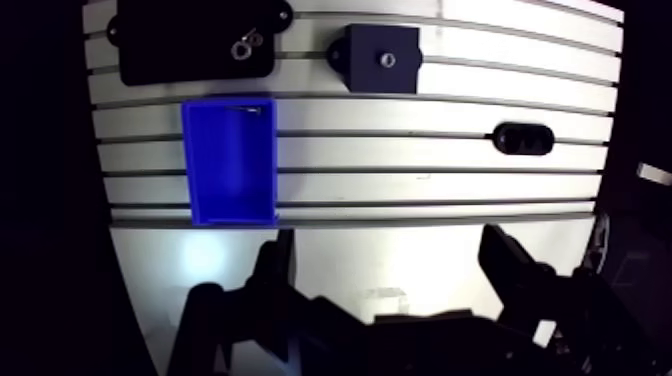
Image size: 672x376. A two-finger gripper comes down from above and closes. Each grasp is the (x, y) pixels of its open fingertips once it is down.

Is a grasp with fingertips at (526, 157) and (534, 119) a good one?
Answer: Yes

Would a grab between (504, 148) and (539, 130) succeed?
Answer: No

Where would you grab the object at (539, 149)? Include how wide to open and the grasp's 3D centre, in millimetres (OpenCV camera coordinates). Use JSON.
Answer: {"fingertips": [[521, 157], [526, 119]], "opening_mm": 56, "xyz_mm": [288, -76, 487]}

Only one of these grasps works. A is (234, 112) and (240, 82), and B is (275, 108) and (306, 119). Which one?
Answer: A

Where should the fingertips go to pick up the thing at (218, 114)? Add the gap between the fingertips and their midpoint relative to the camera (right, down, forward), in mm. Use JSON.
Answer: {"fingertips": [[259, 156], [289, 166]], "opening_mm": 38, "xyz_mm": [-56, -36, 451]}

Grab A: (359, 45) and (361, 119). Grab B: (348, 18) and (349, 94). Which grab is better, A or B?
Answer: B

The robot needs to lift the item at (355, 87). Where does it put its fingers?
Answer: [[376, 95], [387, 20]]

